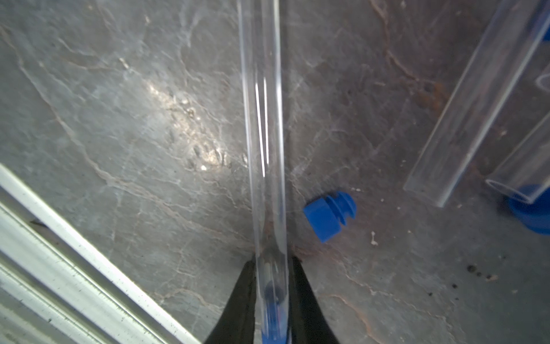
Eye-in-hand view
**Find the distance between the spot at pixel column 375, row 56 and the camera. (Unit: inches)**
3.0

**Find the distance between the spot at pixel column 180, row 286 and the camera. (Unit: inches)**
4.1

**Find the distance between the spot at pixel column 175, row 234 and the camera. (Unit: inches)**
3.8

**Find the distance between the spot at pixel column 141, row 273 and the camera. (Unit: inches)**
4.0

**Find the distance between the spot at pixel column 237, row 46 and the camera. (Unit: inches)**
2.9

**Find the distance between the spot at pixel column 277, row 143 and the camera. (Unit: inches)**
3.3

